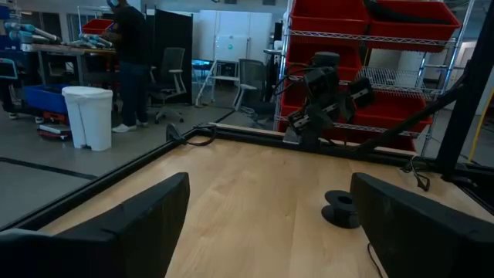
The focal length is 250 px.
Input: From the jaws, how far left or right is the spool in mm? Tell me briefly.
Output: Looks like 138 mm right.
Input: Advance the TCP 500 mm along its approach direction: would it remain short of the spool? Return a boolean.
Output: false
